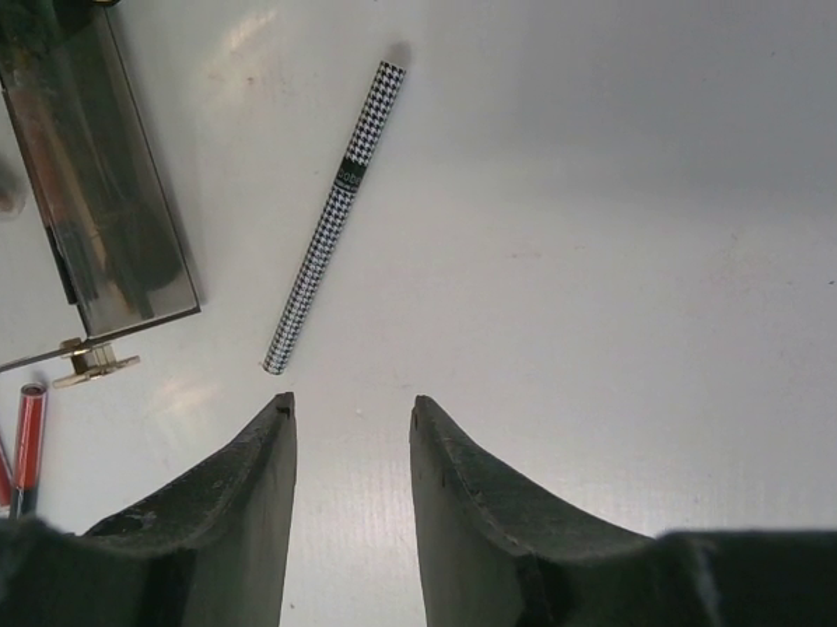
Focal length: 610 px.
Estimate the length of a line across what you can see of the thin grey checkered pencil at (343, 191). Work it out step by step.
Actual size: about 12.9 cm
Endpoints: (271, 373), (394, 65)
Size in the image = sqrt((394 - 271)^2 + (373 - 65)^2) = 332 px
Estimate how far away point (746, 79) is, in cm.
16.6
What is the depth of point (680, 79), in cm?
17.3
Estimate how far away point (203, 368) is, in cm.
28.3
